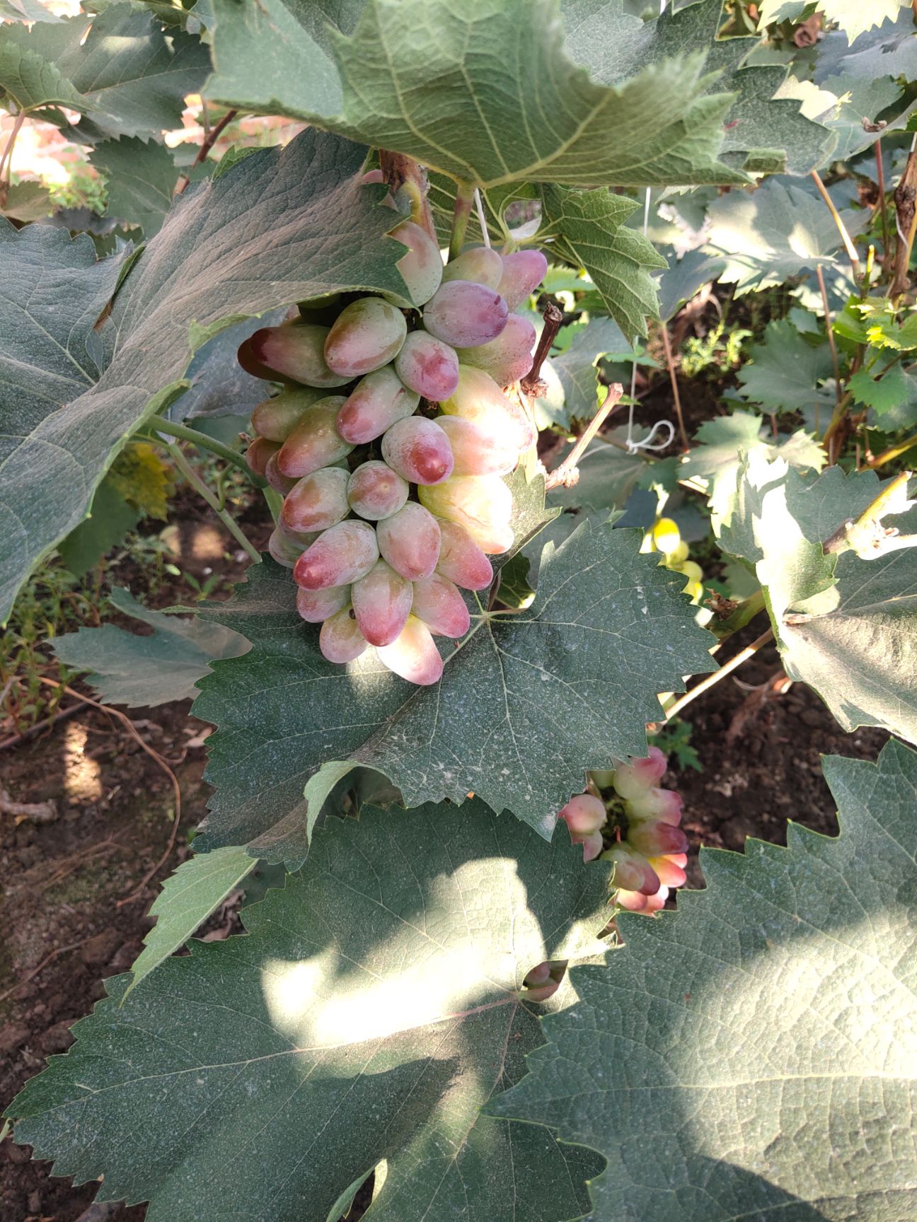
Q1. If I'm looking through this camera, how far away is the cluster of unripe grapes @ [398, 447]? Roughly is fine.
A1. 30 centimetres

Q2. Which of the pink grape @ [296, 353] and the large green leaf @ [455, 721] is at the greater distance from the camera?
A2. the large green leaf

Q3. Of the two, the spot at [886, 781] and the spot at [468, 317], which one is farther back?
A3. the spot at [886, 781]

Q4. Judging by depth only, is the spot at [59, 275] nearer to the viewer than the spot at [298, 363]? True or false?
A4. false

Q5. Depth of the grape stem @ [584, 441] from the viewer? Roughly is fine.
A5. 38 centimetres

